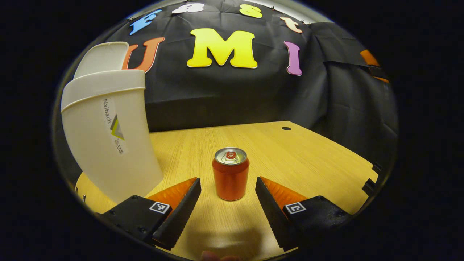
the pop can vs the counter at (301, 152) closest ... The pop can
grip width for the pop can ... 54 millimetres
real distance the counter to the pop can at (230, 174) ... 309 millimetres
